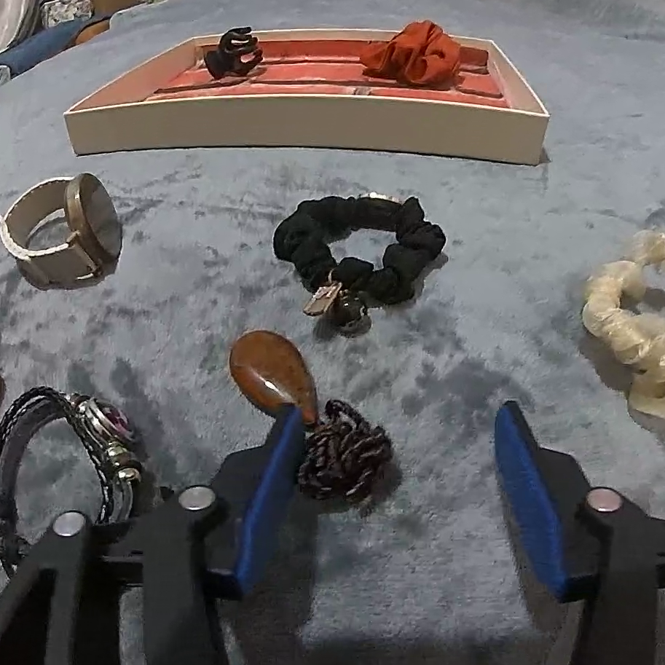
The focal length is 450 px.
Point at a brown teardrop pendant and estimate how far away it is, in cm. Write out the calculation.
Pixel: (269, 382)
Edge pixels: (248, 399), (305, 362)
Apparent size = sqrt((305 - 248)^2 + (399 - 362)^2) = 68 px
Real size: about 2.2 cm
Distance = focal length * real size / apparent size = 450 * 2.2 / 68 = 14.6 cm
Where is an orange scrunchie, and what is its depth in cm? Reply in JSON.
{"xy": [416, 50], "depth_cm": 34.0}
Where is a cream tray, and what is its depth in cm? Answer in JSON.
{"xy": [308, 129], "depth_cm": 25.1}
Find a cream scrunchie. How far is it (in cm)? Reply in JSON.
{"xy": [658, 318], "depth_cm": 17.0}
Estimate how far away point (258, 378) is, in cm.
13.9
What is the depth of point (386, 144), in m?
0.257
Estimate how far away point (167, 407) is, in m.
0.134
